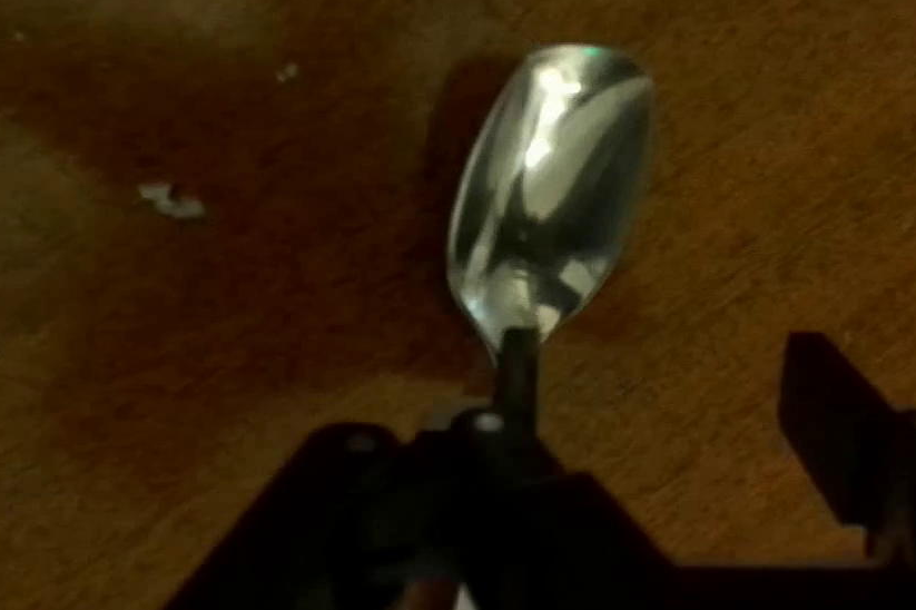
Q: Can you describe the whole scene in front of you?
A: I'm looking down at a dimly lit brown surface with darker, shadowy patches and a few small whitish bits on the left. A shiny spoon is near the middle, with its bowl towards the top of the view and its handle end meeting the dark parts of my gripper. Another black, angular piece sticks in from the right.
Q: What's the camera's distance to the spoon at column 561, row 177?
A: approx. 16.9 cm
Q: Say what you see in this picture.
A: A shiny metal spoon points away from my dark gripper, above a brown surface with a few pale specks on it.
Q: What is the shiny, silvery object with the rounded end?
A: It's the bowl of a metal spoon.
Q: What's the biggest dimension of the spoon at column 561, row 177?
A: approx. 6.9 cm
